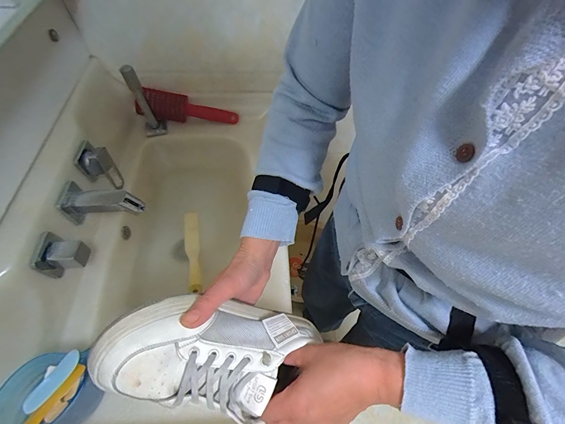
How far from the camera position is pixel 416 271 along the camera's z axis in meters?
0.261

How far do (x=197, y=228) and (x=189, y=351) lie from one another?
0.471 m

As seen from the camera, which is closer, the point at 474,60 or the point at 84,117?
the point at 474,60

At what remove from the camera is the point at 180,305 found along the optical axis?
277 mm

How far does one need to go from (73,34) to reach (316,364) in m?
0.713

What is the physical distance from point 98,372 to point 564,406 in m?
0.351

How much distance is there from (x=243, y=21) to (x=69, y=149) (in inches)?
18.14

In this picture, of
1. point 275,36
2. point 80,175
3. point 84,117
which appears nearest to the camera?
point 80,175

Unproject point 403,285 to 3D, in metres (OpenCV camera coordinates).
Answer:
(0.134, 0.082, 0.318)

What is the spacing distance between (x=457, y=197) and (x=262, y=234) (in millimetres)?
216

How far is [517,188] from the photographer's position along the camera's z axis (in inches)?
6.18

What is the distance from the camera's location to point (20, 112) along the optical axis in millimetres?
487

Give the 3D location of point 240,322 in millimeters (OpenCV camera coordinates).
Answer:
(-44, 116, 301)

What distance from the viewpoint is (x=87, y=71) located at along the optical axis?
2.033ft

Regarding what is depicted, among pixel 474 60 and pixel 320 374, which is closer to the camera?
pixel 474 60

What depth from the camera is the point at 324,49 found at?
28.8 centimetres

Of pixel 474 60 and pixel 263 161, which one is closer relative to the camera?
pixel 474 60

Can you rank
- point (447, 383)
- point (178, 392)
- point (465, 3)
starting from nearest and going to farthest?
point (465, 3), point (447, 383), point (178, 392)

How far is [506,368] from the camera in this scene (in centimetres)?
23.1

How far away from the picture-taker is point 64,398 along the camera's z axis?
0.387 m

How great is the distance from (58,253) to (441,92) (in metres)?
0.536

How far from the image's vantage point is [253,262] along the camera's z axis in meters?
0.331

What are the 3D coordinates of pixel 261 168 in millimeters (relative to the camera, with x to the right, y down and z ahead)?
(-26, -55, 361)
